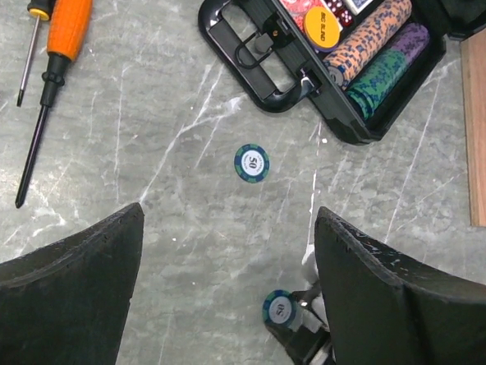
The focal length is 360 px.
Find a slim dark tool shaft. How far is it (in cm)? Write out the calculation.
Position in the image: (45, 108)
Edges: (18, 207), (45, 106)
Span in the image = √((45 − 18)² + (207 − 106)²) = 105 px
Actual span ≈ 8.1 cm
Distance from the camera = focal length × actual span ÷ span in the image = 360 × 8.1 ÷ 105 = 27.8 cm
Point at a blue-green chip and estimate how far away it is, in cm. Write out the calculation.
Position in the image: (253, 163)
Edges: (252, 144), (252, 182)
Span in the image = 182 − 144 = 38 px
Actual span ≈ 3.9 cm
Distance from the camera = focal length × actual span ÷ span in the image = 360 × 3.9 ÷ 38 = 36.9 cm
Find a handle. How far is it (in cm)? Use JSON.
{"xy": [274, 101], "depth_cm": 36.6}
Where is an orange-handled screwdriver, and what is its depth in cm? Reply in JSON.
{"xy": [74, 2], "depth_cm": 28.3}
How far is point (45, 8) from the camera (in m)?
0.28
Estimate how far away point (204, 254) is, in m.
0.33
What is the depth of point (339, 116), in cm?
39.0
